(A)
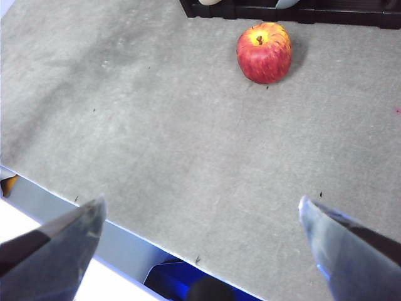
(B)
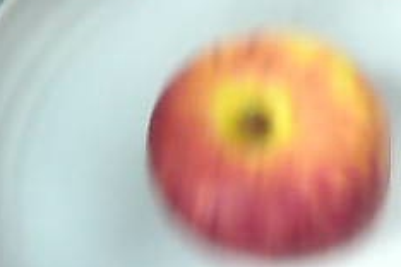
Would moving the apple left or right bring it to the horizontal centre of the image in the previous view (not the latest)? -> left
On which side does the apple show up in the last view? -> right
